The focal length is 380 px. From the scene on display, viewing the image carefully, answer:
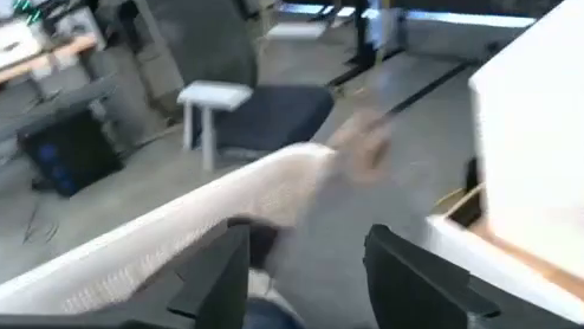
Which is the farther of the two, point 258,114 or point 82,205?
point 82,205

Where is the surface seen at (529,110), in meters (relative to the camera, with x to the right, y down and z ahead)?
(0.203, -0.046, 0.346)

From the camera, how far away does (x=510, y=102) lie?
14.00 inches

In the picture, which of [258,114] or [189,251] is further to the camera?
[258,114]

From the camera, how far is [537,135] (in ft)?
1.172

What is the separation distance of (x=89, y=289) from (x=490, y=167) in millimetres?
404

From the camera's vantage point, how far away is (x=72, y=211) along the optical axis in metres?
2.374

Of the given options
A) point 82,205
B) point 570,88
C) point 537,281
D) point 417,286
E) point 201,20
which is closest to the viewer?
point 417,286

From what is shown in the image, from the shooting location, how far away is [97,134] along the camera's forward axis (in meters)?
2.569

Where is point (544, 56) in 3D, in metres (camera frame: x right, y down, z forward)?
(0.267, -0.114, 0.430)

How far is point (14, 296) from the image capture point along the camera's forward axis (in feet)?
0.691

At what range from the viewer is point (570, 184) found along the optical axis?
14.43 inches

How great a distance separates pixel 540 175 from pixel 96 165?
2.763 meters

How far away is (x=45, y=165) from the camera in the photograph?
2.392 meters

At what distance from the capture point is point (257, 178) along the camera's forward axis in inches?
11.70

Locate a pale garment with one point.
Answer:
[336, 221]

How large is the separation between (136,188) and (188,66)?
4.484ft

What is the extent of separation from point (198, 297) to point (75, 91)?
300.0 centimetres
